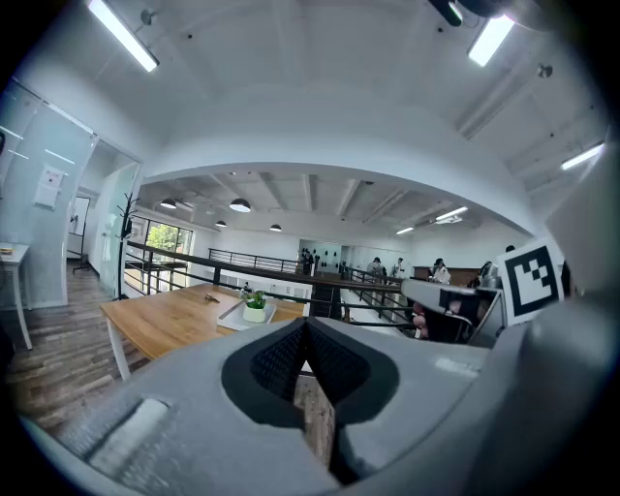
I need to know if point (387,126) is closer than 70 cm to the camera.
No.
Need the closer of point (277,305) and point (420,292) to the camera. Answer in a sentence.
In this photo, of point (277,305) and point (420,292), the one closer to the camera is point (420,292).
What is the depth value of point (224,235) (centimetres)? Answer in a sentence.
The camera's distance to point (224,235) comes out to 773 cm.
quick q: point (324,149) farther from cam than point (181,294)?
Yes.
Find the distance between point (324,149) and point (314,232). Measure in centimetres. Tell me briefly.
Straight-line distance, point (324,149) to point (314,232): 584 cm.
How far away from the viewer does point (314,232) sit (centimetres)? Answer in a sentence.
The camera depth at point (314,232) is 733 cm.
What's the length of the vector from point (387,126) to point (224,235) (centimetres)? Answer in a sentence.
Point (387,126) and point (224,235) sit about 863 cm from each other.
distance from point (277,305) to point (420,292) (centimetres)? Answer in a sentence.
The segment joining point (277,305) and point (420,292) has a length of 116 cm.
